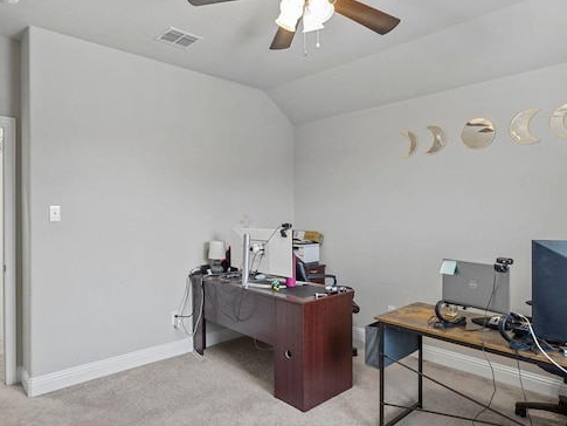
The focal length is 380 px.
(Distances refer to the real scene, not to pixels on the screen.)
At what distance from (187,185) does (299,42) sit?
166cm

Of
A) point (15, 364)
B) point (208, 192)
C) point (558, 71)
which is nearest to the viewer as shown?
point (558, 71)

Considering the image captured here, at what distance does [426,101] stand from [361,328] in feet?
7.60

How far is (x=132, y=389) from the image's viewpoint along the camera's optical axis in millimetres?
2989

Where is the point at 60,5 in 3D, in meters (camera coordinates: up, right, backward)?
(1.35, -1.45, -2.61)

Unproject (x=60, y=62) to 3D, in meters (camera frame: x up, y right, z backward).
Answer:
(1.15, -1.70, -3.05)

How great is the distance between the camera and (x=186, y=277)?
3.75 meters

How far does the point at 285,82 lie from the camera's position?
4.03 metres

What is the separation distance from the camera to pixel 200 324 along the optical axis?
371cm

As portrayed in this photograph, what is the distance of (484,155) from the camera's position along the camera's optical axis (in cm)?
304

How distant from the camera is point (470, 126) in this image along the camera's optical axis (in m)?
3.12

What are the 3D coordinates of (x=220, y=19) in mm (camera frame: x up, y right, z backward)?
(1350, -435, -2728)

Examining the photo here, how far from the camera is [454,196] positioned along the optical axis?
323 centimetres

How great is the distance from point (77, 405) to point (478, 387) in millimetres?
2923

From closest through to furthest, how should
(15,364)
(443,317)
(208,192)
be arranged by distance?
(443,317), (15,364), (208,192)

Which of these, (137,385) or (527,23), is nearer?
(527,23)

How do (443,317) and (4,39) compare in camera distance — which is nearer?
(443,317)

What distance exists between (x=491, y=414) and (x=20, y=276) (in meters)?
3.62

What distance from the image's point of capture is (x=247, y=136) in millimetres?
4247

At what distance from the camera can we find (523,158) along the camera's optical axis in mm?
2832

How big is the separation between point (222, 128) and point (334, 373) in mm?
2612

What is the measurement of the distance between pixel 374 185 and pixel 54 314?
298cm

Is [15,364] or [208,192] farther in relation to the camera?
[208,192]
